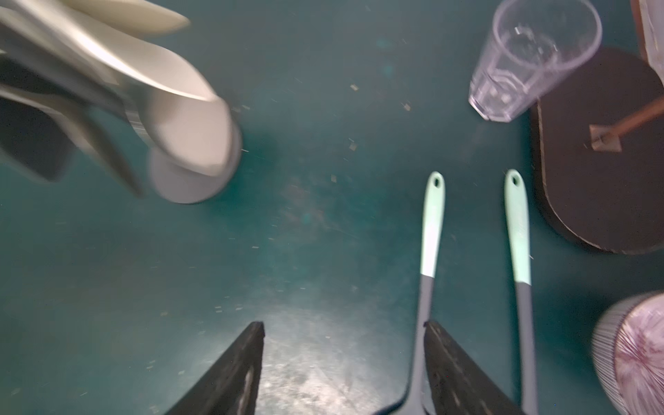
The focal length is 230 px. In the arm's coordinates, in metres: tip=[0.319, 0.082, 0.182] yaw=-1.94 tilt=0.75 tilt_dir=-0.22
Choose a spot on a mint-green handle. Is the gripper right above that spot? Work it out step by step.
Mint-green handle: at (434, 196)
Going straight down, the gripper lands at: (362, 296)
Error right in the picture ≈ 0.085 m
Error up in the picture ≈ 0.104 m
Picture right, in the arm's axes = (cos(yaw), sin(yaw)) = (cos(-1.94), sin(-1.94)) = (-0.361, -0.933)
Picture up, in the arm's axes = (-sin(yaw), cos(yaw)) = (0.933, -0.361)
Move = error right · picture right + error up · picture up = 0.085 · (-0.361, -0.933) + 0.104 · (0.933, -0.361) = (0.066, -0.117) m
Target = tip + move = (0.319, 0.082) + (0.066, -0.117) = (0.385, -0.035) m
Length of the move = √(0.066² + (-0.117)²) = 0.134 m
Lined up (within 0.02 m)? 0.134 ≥ 0.02, so no
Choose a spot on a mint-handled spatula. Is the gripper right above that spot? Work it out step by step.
Mint-handled spatula: at (515, 187)
Going straight down, the gripper lands at: (362, 296)
Error right in the picture ≈ 0.170 m
Error up in the picture ≈ 0.109 m
Picture right, in the arm's axes = (cos(yaw), sin(yaw)) = (cos(-1.94), sin(-1.94)) = (-0.361, -0.933)
Picture up, in the arm's axes = (-sin(yaw), cos(yaw)) = (0.933, -0.361)
Move = error right · picture right + error up · picture up = 0.170 · (-0.361, -0.933) + 0.109 · (0.933, -0.361) = (0.040, -0.198) m
Target = tip + move = (0.319, 0.082) + (0.040, -0.198) = (0.359, -0.116) m
Length of the move = √(0.040² + (-0.198)²) = 0.202 m
Lined up (within 0.02 m)? 0.202 ≥ 0.02, so no
